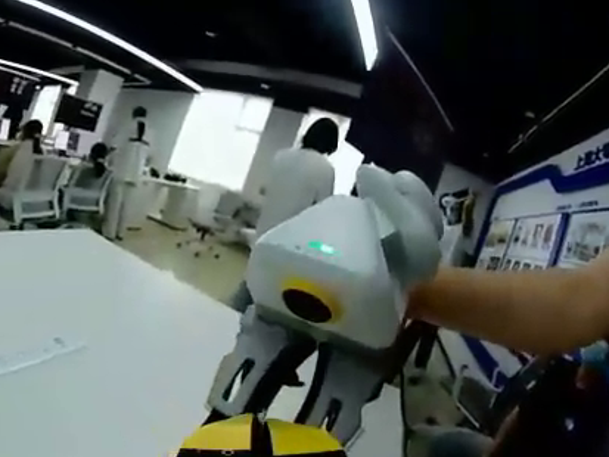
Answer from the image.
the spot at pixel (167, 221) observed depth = 4565 mm.
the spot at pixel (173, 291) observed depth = 782 mm.
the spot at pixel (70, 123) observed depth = 2614 mm.
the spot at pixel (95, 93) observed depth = 4812 mm.
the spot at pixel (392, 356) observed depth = 147 mm.
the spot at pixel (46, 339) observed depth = 362 mm.
